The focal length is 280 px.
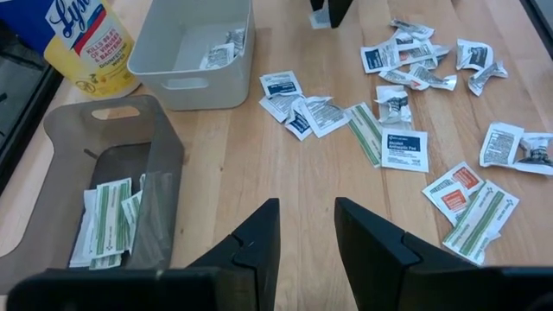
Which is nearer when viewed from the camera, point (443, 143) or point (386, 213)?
point (386, 213)

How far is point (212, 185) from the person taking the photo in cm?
33.5

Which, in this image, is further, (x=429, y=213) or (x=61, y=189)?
(x=61, y=189)

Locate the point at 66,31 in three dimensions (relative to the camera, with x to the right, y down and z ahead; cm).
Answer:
(-24.5, -14.5, 31.8)

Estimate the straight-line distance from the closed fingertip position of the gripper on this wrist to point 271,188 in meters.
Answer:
0.215

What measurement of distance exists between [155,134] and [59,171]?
0.131m

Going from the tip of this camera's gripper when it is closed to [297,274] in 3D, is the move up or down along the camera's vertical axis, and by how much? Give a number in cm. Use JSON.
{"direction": "down", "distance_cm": 9.7}

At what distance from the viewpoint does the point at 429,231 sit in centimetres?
27.9

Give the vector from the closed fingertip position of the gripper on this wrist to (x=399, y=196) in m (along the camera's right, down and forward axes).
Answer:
(0.120, 0.023, 0.190)

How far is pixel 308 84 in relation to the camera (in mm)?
389

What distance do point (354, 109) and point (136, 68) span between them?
0.908ft

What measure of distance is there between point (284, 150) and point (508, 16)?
15.09 inches

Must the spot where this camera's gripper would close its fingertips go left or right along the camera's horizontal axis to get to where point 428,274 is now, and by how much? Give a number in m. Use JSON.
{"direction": "right", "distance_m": 0.017}

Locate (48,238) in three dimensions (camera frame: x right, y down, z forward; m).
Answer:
(-0.245, 0.086, 0.294)

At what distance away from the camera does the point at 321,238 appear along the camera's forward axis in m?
0.291

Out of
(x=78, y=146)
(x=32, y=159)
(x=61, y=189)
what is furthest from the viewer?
(x=32, y=159)

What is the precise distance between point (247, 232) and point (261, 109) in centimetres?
31.6

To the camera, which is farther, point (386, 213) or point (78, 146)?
point (78, 146)

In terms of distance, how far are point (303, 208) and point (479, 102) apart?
0.254m

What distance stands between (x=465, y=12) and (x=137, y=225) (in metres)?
0.518

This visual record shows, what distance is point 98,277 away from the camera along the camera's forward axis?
0.116 feet

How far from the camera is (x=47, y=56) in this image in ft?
1.116

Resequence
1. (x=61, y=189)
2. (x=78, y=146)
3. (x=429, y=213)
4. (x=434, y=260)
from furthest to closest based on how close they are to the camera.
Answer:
(x=78, y=146)
(x=61, y=189)
(x=429, y=213)
(x=434, y=260)

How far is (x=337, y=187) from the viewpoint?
1.029 feet

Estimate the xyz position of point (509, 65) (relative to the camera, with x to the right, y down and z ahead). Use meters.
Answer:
(0.301, -0.121, 0.361)

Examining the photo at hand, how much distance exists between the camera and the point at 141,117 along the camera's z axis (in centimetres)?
33.1

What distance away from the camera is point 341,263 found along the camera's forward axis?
0.906 ft
